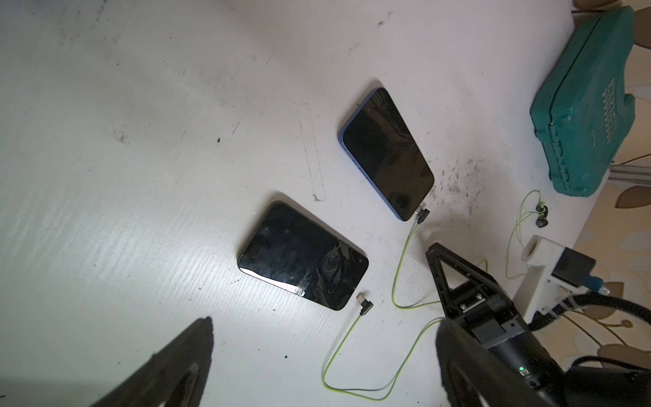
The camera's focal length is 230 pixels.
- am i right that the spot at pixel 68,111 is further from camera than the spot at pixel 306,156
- No.
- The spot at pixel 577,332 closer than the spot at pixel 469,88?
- No.
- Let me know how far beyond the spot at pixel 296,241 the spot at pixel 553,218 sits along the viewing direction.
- Looks like 11.2 inches.
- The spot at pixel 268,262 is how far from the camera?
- 8.6 inches from the camera.
